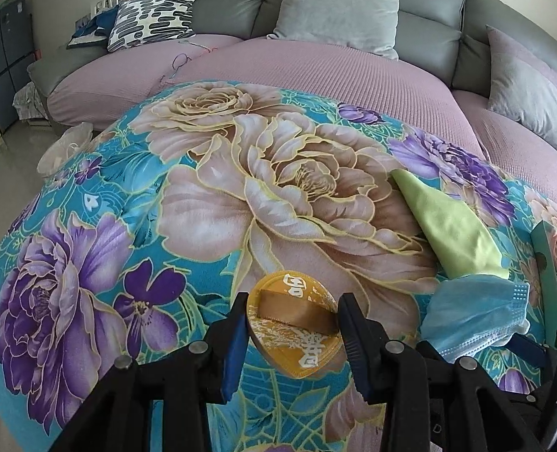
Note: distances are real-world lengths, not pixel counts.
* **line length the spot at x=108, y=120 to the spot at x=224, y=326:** 81 cm
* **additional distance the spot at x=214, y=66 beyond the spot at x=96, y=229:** 27 cm
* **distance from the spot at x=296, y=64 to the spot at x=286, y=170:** 36 cm
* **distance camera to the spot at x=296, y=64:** 46 cm
